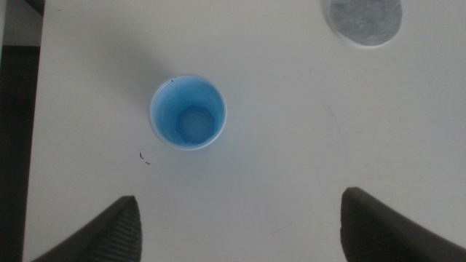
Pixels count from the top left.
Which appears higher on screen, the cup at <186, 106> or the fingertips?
The cup at <186, 106>.

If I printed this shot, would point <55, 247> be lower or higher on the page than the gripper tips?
Lower.

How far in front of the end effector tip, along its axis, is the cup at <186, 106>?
26.5 cm.

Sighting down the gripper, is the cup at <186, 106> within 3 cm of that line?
No.

